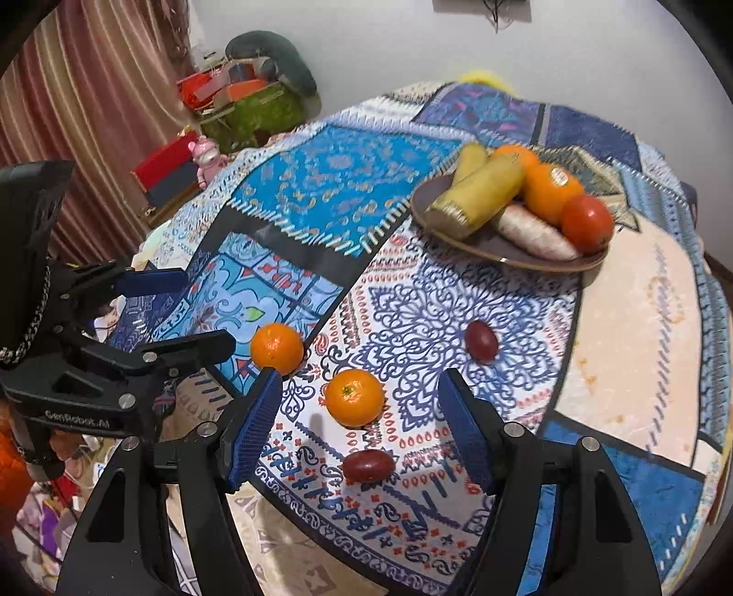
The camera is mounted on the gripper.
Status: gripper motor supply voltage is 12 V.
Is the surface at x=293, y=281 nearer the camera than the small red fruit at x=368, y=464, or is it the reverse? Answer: small red fruit at x=368, y=464
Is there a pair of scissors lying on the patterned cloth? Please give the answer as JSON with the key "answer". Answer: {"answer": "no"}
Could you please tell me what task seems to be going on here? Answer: It looks as though a gripper is being used to pick up or arrange fruit-like items on a table.
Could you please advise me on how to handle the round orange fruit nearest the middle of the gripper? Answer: Please close the jaws gently around its sides so that it is held without being squashed.
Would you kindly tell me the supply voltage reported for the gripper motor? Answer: The reported gripper motor supply voltage is 12 V.
